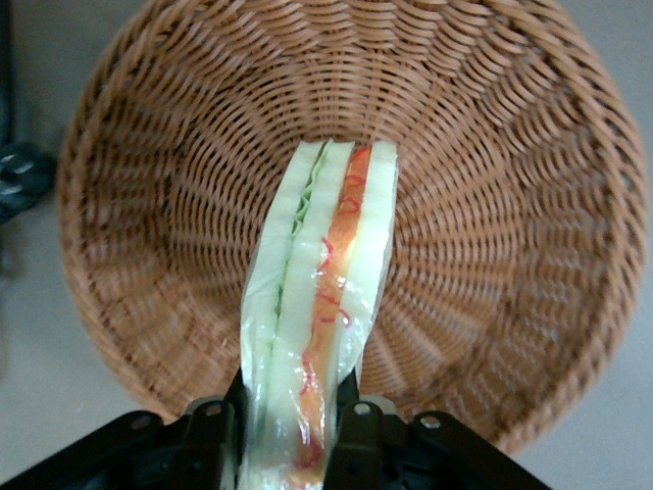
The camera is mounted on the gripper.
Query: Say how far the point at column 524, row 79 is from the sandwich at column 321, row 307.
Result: Roughly 13.9 centimeters in a straight line.
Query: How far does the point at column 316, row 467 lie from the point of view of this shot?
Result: I'd say 12.8 centimeters.
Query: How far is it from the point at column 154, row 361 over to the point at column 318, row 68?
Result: 19.7 centimeters
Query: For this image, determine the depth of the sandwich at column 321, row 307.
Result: The depth is 14.1 centimeters.
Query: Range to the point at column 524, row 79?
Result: About 17.8 centimeters from the camera.
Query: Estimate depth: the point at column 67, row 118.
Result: Roughly 24.7 centimeters from the viewpoint.
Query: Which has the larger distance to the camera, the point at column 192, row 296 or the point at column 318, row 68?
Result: Farther: the point at column 192, row 296
